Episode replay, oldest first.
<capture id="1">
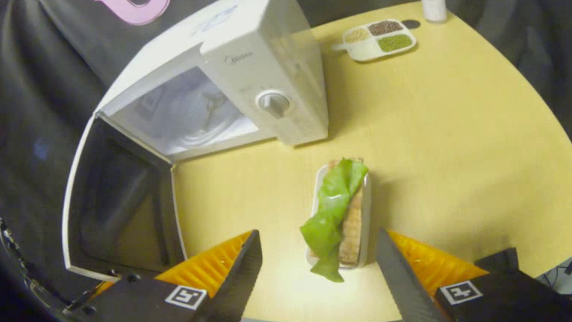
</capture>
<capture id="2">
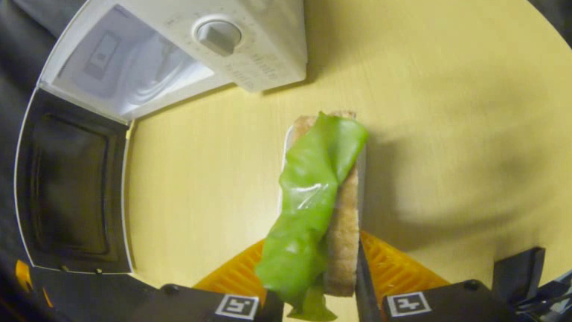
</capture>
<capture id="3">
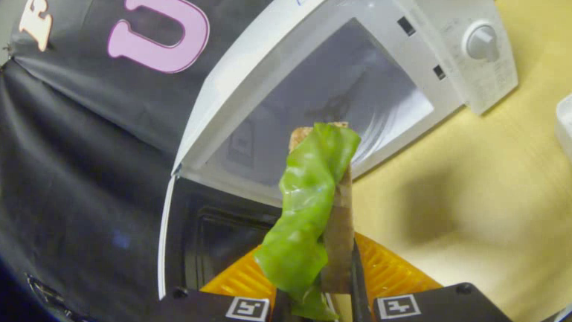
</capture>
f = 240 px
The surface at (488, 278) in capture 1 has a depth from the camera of 60 mm.
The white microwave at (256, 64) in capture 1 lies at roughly 247 mm from the camera.
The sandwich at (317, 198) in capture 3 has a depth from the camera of 112 mm.
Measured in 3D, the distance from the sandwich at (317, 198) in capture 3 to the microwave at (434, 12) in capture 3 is 179 mm.
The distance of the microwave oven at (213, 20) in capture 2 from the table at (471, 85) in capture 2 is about 260 mm.
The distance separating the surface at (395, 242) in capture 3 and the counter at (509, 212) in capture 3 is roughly 159 mm.
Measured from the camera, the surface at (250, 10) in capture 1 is 230 mm away.
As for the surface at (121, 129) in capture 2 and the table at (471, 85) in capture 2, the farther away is the surface at (121, 129) in capture 2.
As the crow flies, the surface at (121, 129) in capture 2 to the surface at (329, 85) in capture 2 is 430 mm.
